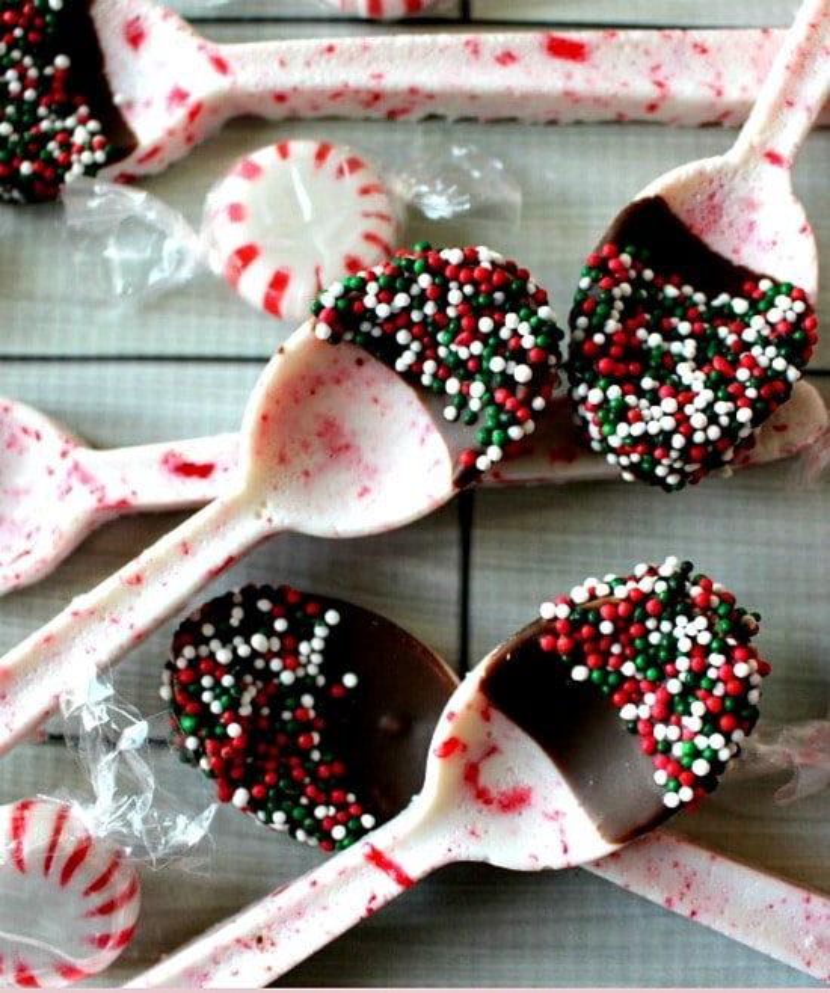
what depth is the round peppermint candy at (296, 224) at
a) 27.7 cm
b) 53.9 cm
a
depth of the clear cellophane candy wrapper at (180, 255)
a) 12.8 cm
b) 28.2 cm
b
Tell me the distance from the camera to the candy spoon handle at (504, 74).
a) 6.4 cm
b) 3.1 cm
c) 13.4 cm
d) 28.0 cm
d
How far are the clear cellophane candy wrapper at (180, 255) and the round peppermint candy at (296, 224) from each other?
1.6 cm.
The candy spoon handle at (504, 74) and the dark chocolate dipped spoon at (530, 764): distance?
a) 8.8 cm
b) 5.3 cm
a
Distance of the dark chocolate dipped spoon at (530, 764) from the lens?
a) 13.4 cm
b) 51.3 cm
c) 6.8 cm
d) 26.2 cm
d
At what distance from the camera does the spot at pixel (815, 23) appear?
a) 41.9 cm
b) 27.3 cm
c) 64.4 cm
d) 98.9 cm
b
